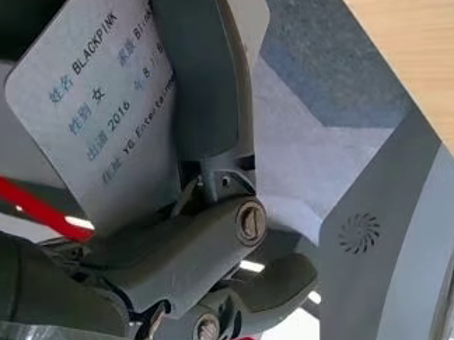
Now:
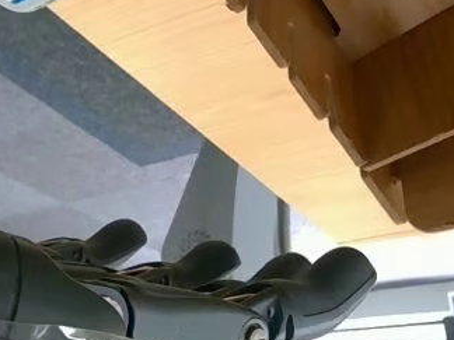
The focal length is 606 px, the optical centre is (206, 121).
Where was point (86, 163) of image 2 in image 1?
[269, 107]
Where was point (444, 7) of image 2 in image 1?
out of view
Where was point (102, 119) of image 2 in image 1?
[298, 67]
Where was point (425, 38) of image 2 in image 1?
out of view
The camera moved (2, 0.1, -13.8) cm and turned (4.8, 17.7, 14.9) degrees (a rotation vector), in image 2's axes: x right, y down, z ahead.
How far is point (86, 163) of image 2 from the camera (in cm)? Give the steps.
In image 1: (269, 107)
Lens distortion: small
Corrected for the turn = (269, 107) rotated by (-4.8, -17.7, -14.9) degrees = (83, 167)
Shift in y = 167 - 163 = 4 px, too small to triangulate
Depth ~ 238.7 cm
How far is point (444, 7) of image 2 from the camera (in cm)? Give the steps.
In image 1: out of view, so can't triangulate
Depth ~ 22.7 cm
